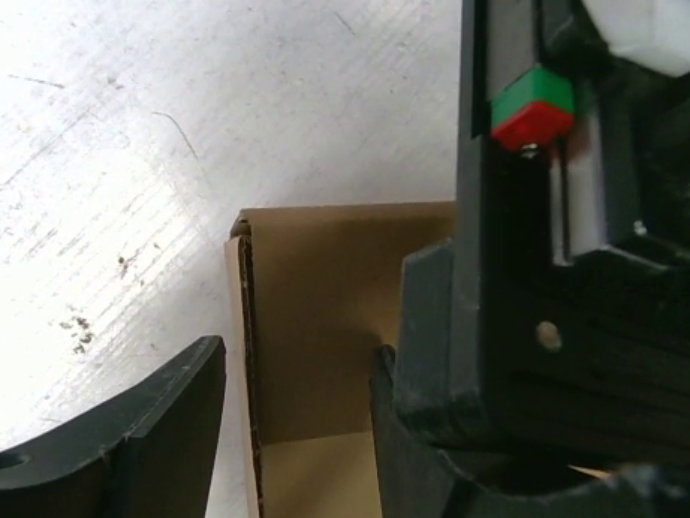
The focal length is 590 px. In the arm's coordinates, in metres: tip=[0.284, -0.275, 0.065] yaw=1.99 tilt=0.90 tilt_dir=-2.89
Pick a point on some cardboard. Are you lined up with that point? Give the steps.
Cardboard: pixel (315, 273)
Going straight down, the gripper lands at: (289, 352)
Error right in the image ~ 0.006 m
Error up in the image ~ 0.021 m
Image right, in the arm's axes = (cos(yaw), sin(yaw)) = (cos(1.99), sin(1.99)) = (-0.407, 0.913)
Image up, in the arm's axes = (-sin(yaw), cos(yaw)) = (-0.913, -0.407)
Move = error right * image right + error up * image up = 0.006 * (-0.407, 0.913) + 0.021 * (-0.913, -0.407) = (-0.022, -0.003) m
Goal = tip + move = (0.284, -0.275) + (-0.022, -0.003) = (0.262, -0.278) m
Length of the move = sqrt((-0.022)**2 + (-0.003)**2) = 0.022 m
Lined up (within 0.02 m)? 0.022 >= 0.02, so no
